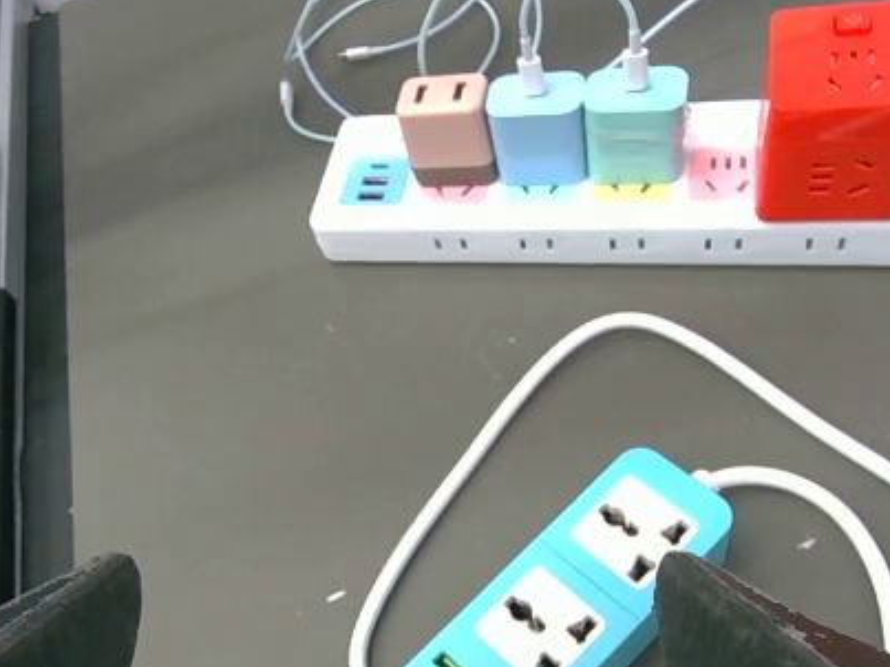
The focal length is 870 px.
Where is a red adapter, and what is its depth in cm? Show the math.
Pixel: (855, 76)
Edge pixels: (851, 5), (851, 219)
Size in pixels = 219 - 5 = 214 px
True size ≈ 8.1 cm
Distance from the camera = focal length · true size / size in pixels = 870 · 8.1 / 214 = 32.9 cm
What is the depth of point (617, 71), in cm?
37.1
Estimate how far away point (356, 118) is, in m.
0.464
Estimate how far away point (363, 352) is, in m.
0.422
